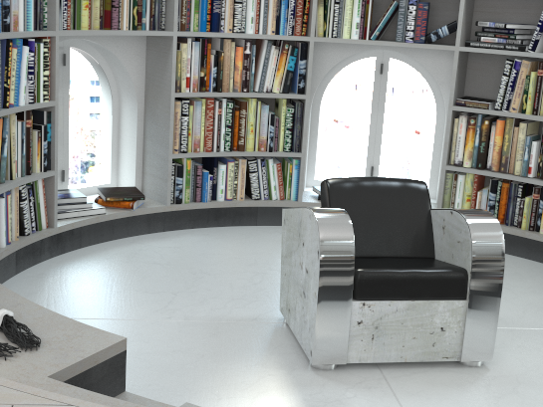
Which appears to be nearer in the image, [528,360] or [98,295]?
[528,360]

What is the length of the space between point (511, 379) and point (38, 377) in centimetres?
224

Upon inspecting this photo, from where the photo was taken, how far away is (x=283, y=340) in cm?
405

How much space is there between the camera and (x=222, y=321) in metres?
4.23

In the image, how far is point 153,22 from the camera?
5.43 metres

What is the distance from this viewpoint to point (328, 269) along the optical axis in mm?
3637

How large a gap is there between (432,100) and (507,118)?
2650 cm

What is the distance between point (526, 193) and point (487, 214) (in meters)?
1.97

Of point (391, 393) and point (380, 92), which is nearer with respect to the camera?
point (391, 393)

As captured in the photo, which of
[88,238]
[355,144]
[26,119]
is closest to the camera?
[26,119]

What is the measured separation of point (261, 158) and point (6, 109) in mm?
2030

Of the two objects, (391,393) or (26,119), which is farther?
(26,119)

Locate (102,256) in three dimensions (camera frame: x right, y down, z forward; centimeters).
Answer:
(-99, 31, 511)

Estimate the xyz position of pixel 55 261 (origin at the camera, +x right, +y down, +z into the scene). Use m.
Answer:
(-1.23, 0.33, 4.96)

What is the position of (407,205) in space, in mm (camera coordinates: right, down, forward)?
(640, 10, 4210)

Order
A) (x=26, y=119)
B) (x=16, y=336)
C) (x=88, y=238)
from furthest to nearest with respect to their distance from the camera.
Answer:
(x=88, y=238)
(x=26, y=119)
(x=16, y=336)

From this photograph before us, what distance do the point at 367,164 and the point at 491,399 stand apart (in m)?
3.02

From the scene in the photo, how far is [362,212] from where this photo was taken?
4.15 metres

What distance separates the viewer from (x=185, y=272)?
493cm

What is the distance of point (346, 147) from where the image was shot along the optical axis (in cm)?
3125

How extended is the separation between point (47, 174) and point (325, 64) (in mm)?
2236

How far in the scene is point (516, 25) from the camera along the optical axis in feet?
18.2

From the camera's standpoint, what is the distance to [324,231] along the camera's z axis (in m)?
3.65
